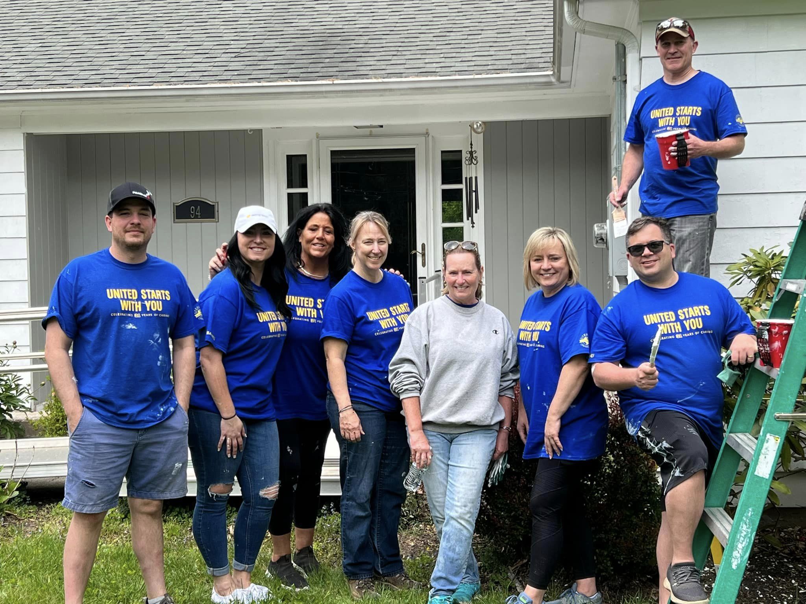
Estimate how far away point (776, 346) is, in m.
2.842
